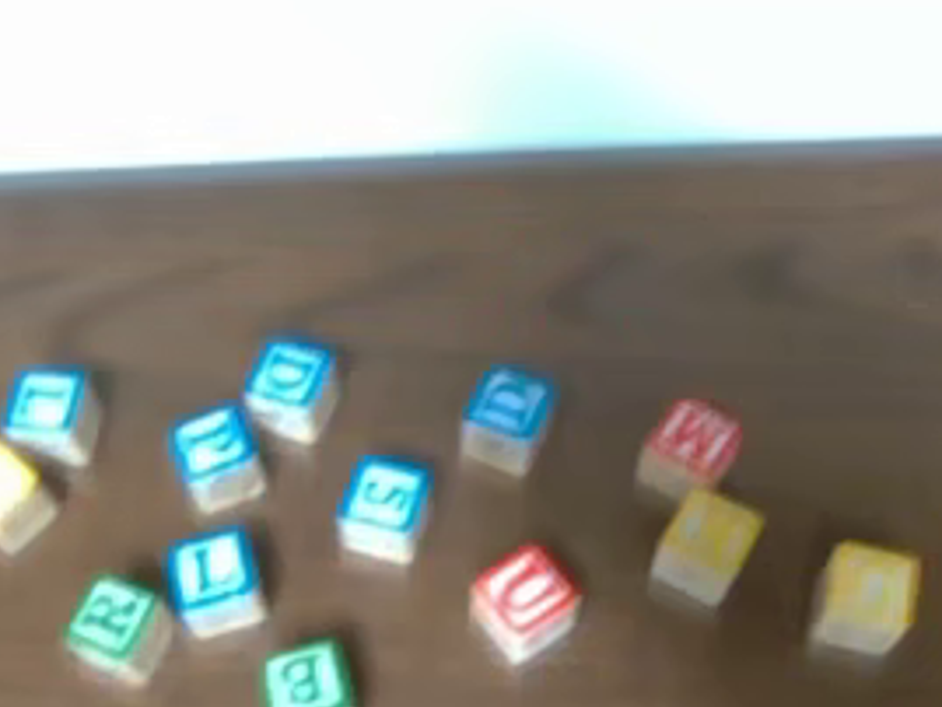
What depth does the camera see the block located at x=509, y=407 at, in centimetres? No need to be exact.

47 centimetres

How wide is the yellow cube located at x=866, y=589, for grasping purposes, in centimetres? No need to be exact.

4 centimetres

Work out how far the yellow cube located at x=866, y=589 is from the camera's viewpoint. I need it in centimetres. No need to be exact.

43 centimetres

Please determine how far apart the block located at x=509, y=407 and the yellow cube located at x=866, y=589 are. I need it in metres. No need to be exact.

0.16 metres

